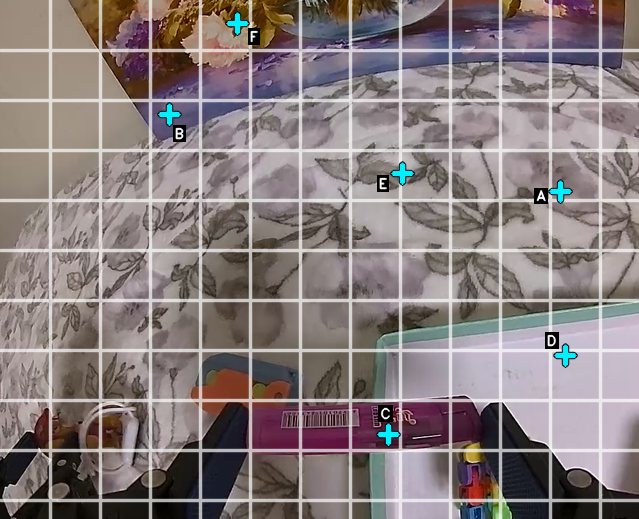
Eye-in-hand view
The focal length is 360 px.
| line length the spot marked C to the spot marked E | 20 cm |
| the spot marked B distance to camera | 41 cm |
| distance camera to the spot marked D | 15 cm |
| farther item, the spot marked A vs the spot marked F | The spot marked F |
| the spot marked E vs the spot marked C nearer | The spot marked C |
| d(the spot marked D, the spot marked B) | 48 cm |
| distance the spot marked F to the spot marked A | 34 cm |
